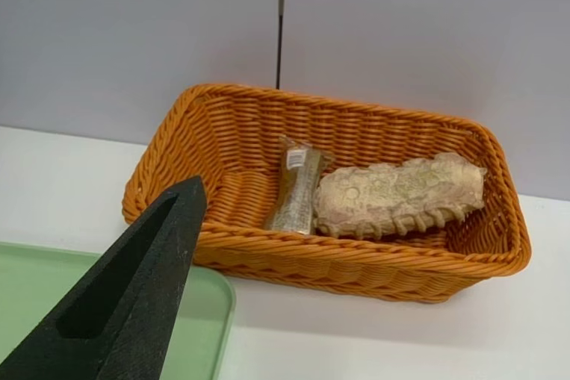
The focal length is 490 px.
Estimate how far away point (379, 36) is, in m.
0.425
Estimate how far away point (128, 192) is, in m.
0.341
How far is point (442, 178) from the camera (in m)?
0.410
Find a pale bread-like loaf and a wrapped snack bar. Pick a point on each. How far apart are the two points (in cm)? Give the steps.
Pale bread-like loaf: at (398, 194), depth ≈ 41.6 cm
Wrapped snack bar: at (296, 190), depth ≈ 41.4 cm
Offset across the image ≈ 8.7 cm
Depth offset = 41.6 − 41.4 = 0.2 cm
Distance = √(offset across the image² + depth offset²) = √(8.7² + 0.2²) = 8.7 cm
